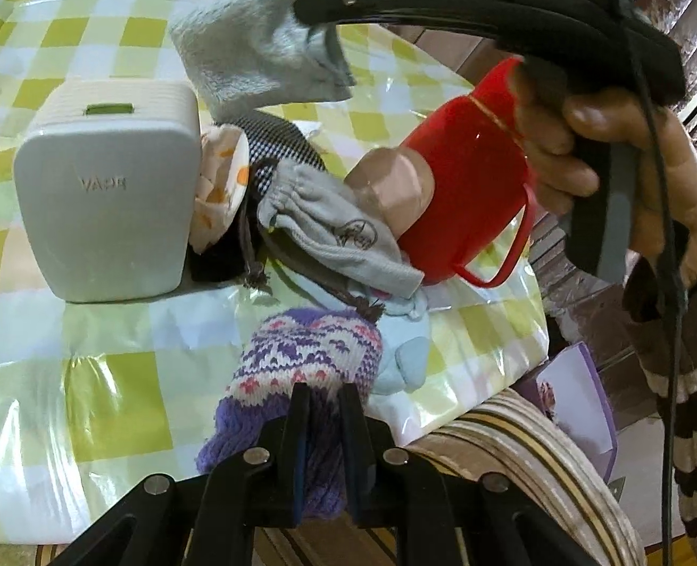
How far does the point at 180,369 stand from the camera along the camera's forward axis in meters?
0.163

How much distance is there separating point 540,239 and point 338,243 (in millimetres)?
1475

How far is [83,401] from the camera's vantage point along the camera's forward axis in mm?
119

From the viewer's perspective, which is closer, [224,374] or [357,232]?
[224,374]

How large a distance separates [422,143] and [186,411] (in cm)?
26.9

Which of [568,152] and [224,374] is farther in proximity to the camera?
[224,374]

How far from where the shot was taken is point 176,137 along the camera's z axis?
0.334 ft

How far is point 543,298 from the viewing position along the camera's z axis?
1726mm

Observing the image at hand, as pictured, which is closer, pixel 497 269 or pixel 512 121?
pixel 512 121

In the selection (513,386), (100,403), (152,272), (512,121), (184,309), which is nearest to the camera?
(100,403)

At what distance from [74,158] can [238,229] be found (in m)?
0.120

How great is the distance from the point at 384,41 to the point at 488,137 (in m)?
0.436

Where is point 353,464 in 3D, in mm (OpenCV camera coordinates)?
(2, 47, 76)

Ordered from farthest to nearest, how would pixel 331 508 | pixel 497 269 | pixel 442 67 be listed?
pixel 442 67, pixel 497 269, pixel 331 508

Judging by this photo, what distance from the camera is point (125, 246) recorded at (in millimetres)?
130

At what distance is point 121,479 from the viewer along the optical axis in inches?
4.34

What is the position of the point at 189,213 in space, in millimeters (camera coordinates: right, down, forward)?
(-72, -33, 135)

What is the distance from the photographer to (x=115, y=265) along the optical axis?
13.6 cm

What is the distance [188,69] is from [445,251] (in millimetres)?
252

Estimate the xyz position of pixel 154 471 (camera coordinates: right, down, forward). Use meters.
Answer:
(-0.096, 0.093, 0.123)

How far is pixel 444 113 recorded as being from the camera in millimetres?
253

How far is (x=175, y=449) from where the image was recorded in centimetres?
13.6

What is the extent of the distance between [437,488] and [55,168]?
159 mm
